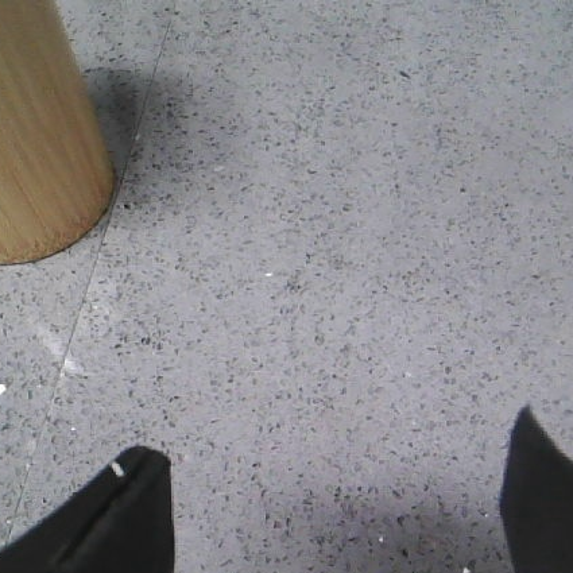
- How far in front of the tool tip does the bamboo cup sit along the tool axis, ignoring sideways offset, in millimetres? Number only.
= 134
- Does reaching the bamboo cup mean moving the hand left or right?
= left
